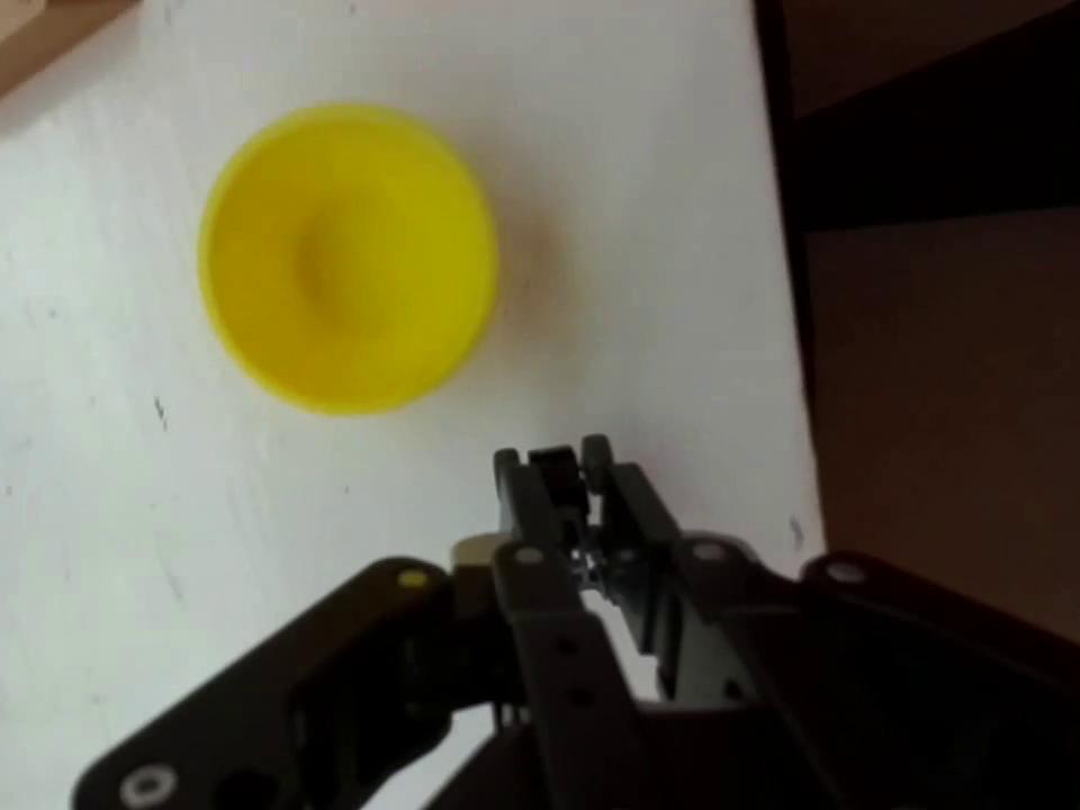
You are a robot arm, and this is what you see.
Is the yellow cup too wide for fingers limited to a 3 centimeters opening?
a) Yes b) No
a)
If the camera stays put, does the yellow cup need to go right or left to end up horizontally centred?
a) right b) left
a)
